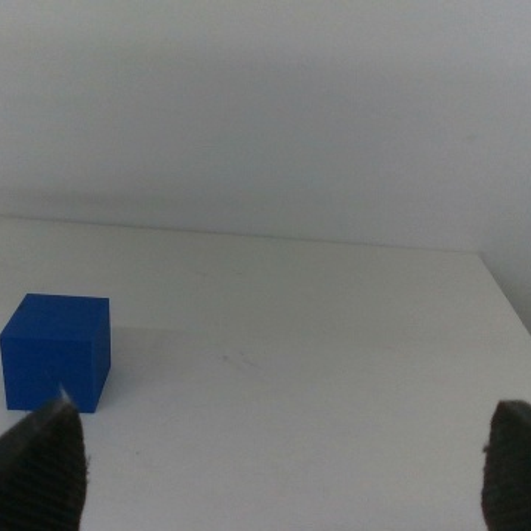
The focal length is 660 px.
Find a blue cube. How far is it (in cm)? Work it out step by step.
Location: (55, 334)
Edge pixels: (1, 350), (110, 355)
Size in the image = √((110 − 1)² + (355 − 350)²) = 109 px
True size ≈ 6.4 cm
Depth = focal length × true size / size in the image = 660 × 6.4 / 109 = 38.8 cm
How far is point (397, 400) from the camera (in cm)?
42.6
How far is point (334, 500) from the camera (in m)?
0.344
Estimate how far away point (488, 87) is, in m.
0.588
